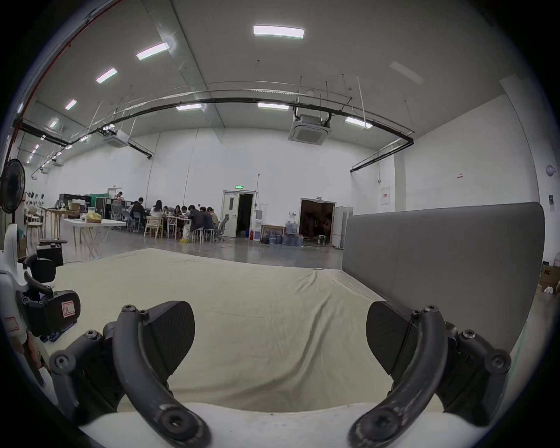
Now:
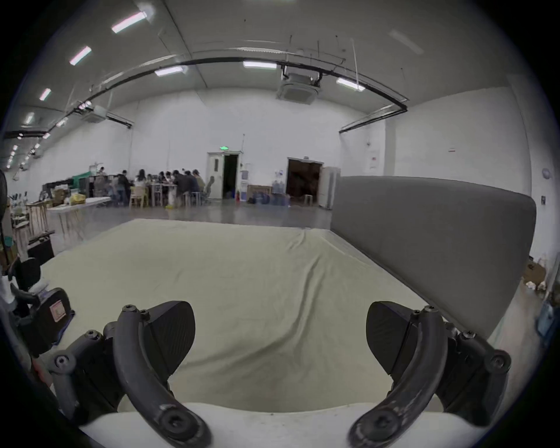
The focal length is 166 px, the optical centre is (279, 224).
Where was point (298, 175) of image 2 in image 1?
[312, 216]
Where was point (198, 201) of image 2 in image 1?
[212, 237]
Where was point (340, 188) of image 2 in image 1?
[351, 225]
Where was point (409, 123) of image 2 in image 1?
[417, 156]
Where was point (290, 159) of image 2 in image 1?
[303, 200]
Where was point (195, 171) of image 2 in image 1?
[210, 208]
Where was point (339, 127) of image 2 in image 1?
[350, 166]
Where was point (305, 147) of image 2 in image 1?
[317, 187]
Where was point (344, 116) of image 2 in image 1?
[354, 155]
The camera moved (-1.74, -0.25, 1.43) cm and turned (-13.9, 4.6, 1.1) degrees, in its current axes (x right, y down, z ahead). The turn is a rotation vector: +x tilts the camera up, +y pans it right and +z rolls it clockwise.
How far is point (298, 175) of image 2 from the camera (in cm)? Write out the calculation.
Same point in image 1: (312, 216)
Lens distortion: small
With the camera's turn undone = (312, 216) rotated by (13.9, -4.6, -1.1) degrees = (299, 174)
Disparity in x = 299 - 298 = 1 px, too small to triangulate
Depth by eye ~ 757.8 cm
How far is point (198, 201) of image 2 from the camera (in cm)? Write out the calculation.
Same point in image 1: (212, 237)
Lens distortion: too large to triangulate
Depth by eye ~ 524.6 cm
